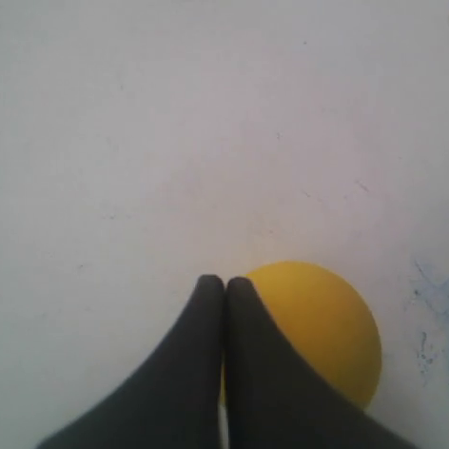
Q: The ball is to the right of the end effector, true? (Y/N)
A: Y.
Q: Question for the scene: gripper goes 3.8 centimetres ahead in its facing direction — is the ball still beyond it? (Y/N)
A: N.
